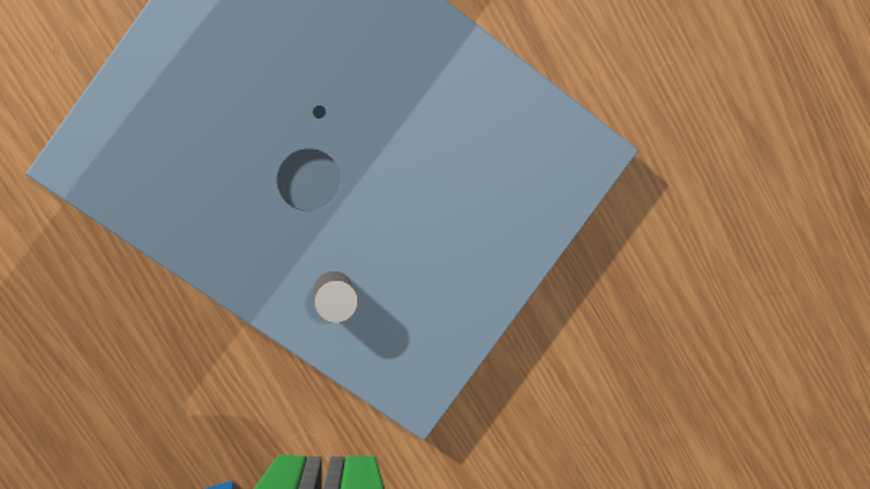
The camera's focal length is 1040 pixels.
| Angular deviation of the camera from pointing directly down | 13° |
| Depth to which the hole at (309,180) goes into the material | 0.004 m |
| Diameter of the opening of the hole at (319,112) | 0.005 m |
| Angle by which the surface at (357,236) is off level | 0° |
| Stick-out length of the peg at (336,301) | 0.017 m |
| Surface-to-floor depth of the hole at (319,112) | 0.006 m |
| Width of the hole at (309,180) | 0.022 m |
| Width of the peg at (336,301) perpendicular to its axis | 0.014 m |
